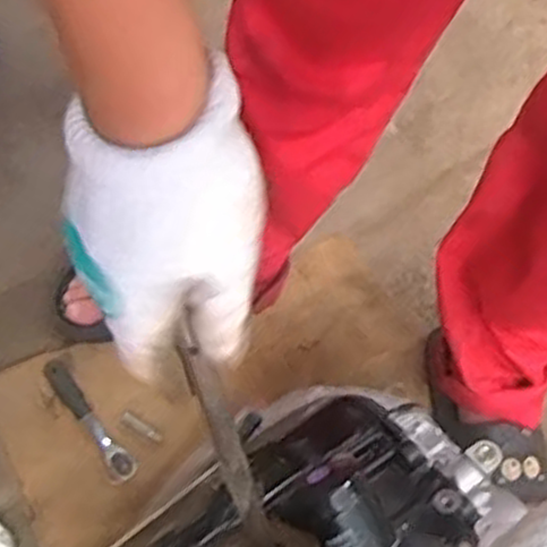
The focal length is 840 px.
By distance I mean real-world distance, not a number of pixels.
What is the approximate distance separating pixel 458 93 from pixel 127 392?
2.039 feet

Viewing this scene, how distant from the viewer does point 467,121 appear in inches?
46.28

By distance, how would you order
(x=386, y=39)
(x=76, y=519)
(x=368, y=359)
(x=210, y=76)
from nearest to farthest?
(x=210, y=76), (x=386, y=39), (x=76, y=519), (x=368, y=359)

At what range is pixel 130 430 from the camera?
90.6 cm

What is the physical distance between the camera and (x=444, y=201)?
114.0 centimetres

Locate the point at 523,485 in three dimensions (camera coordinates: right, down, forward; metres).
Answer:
(0.256, 0.217, 0.855)

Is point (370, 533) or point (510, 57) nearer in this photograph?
point (370, 533)

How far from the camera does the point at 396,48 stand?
698 mm

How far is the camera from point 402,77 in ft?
2.48

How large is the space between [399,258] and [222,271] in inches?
29.99

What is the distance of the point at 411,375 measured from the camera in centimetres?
98.3

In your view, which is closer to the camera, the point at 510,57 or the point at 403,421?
the point at 403,421

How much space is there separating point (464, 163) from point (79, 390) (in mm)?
602

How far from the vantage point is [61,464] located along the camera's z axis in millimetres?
895

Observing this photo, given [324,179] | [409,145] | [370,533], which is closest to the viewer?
[370,533]

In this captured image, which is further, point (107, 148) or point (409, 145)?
point (409, 145)

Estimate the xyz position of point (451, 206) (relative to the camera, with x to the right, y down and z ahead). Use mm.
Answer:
(240, -90, 1138)

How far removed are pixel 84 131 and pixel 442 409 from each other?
66.3 cm

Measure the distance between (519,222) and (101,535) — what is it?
1.701 ft

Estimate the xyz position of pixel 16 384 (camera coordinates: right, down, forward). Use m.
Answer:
(-0.278, 0.120, 0.915)

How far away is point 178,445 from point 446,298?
12.91 inches

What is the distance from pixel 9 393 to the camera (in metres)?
0.91

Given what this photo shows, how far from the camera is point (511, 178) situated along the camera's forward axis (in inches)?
29.51
